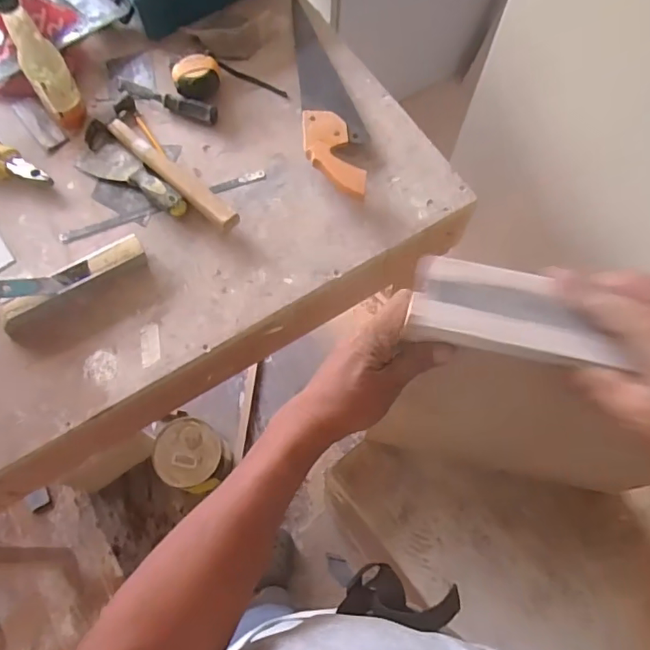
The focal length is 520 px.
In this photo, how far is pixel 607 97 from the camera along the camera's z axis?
2.735ft

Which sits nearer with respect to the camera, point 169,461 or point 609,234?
point 609,234

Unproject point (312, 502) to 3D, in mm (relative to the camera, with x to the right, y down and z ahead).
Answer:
(-35, 480, 1378)

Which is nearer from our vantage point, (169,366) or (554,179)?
(169,366)

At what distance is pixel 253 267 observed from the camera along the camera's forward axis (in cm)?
72.9

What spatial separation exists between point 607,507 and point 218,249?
68.6cm

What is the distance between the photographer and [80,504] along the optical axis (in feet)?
4.322

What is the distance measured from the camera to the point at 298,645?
342 mm

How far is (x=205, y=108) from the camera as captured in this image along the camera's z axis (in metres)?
0.807

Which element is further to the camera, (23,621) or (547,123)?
(23,621)

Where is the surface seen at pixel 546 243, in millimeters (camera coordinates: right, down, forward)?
(409, -149, 1006)

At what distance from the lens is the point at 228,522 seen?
367 mm

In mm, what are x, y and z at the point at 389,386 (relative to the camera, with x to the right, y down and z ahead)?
(52, 51, 431)

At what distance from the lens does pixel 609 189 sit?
0.883m

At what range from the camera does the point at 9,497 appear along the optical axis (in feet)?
2.342

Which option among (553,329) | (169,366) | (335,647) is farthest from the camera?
(169,366)

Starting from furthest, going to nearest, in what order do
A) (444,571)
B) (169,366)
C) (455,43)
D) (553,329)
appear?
1. (455,43)
2. (444,571)
3. (169,366)
4. (553,329)

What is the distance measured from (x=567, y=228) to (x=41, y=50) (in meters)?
0.873

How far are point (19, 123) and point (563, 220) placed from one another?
0.919 metres

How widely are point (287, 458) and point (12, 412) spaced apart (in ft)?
1.468

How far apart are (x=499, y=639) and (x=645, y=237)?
2.110 ft

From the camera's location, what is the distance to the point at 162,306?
708 millimetres

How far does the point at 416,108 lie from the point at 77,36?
96.9 cm
